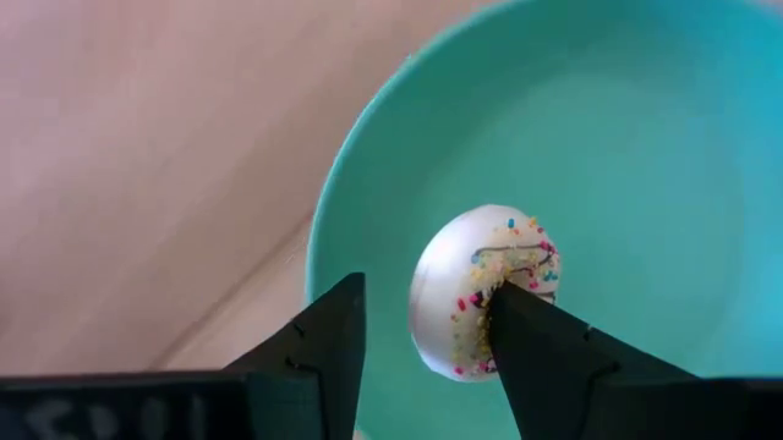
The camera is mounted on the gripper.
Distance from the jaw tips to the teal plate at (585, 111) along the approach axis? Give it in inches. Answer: 1.8 inches.
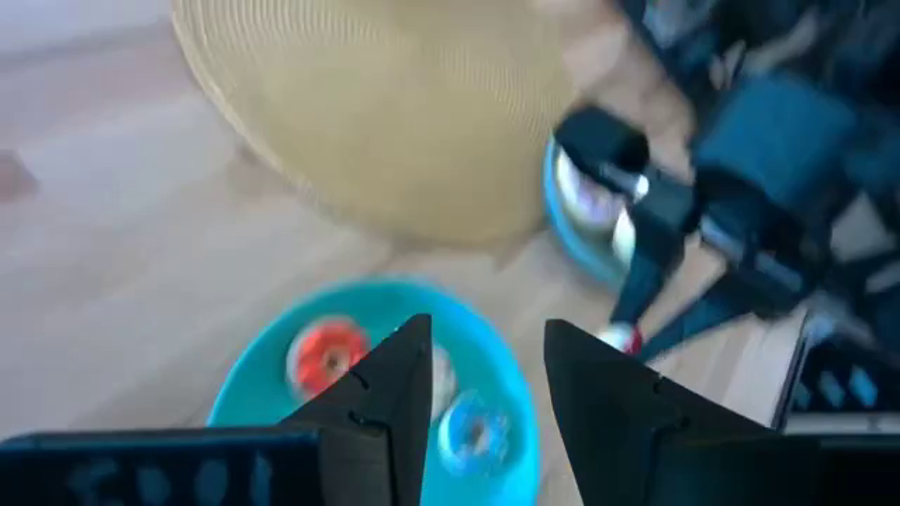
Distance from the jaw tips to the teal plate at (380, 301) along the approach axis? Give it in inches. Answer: 6.3 inches.
